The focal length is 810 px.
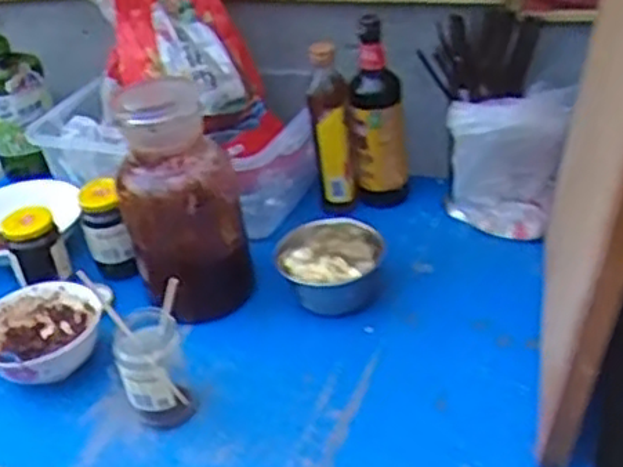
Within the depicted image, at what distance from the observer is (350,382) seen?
872mm

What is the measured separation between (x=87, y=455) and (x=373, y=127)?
1.780 ft

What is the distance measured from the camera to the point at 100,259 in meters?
1.050

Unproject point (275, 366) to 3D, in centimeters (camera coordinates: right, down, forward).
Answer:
(-4.0, 15.0, 91.0)

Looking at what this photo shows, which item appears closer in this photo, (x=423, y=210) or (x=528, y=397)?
(x=528, y=397)

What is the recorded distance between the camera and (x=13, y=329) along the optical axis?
955 mm

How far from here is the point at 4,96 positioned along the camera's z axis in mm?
1243

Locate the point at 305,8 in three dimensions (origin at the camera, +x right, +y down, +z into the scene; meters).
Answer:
(-0.008, -0.314, 1.133)

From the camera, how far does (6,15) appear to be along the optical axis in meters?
1.448

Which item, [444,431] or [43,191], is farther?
[43,191]

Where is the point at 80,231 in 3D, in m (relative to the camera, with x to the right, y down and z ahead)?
(-0.303, -0.003, 1.053)

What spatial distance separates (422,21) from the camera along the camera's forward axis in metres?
1.080

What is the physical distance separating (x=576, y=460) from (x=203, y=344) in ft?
1.411

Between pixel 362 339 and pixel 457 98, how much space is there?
0.321 meters

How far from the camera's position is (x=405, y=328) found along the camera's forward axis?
92.8 centimetres

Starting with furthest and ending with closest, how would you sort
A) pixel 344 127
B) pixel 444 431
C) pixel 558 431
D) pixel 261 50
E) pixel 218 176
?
1. pixel 261 50
2. pixel 344 127
3. pixel 218 176
4. pixel 444 431
5. pixel 558 431

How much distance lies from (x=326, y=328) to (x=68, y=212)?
1.445 feet

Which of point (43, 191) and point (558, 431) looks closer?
point (558, 431)

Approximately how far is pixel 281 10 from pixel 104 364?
22.54 inches

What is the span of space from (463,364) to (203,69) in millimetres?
529

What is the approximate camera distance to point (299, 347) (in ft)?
3.057

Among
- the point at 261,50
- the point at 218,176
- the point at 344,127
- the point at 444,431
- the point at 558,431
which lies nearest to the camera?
the point at 558,431

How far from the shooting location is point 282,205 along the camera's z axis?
3.708 feet
